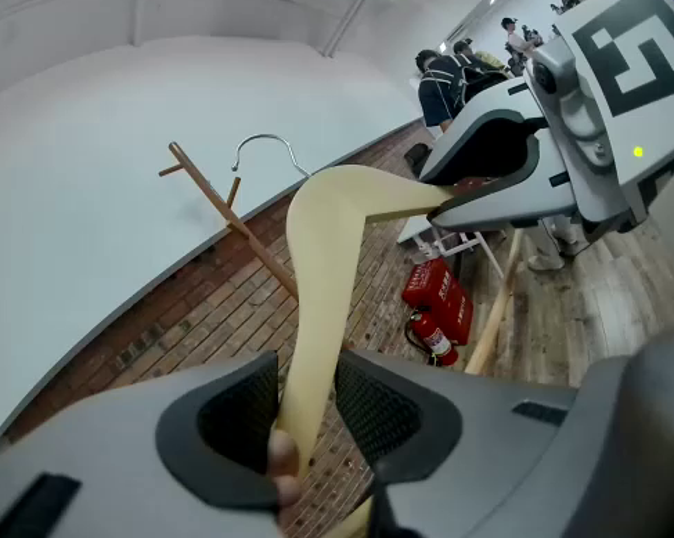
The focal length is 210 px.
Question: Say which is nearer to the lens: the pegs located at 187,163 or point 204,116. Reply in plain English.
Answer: The pegs located at 187,163 is in front.

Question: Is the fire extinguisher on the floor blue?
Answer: No, the fire extinguisher is red.

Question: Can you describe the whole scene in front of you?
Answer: A pale hanger with a metal hook is held up close between gripper jaws, and a second gripper is at its other arm. Behind it are a wooden stand with pegs, a white wall, and a red box and fire extinguisher on the floor. Several people are in the background.

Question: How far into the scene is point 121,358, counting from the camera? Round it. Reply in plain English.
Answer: The camera is 0.46 meters from point 121,358.

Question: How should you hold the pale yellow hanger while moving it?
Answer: Grip it firmly and keep it steady.

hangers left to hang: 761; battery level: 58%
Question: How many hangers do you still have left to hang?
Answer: I have 761 hangers left to hang.

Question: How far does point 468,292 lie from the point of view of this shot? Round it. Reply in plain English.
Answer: Maybe 1.53 meters.

